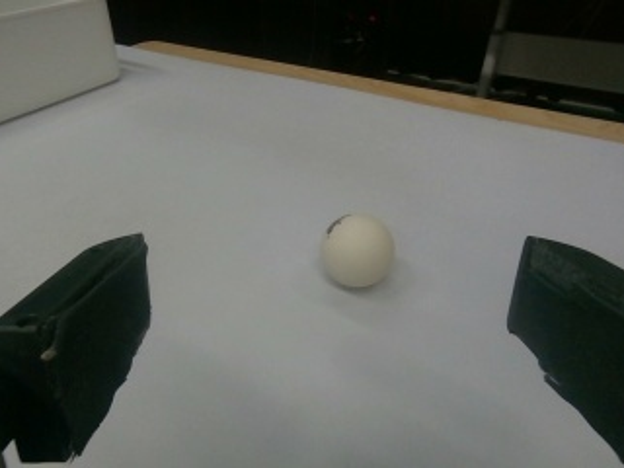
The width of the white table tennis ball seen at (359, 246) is 0.037 m.
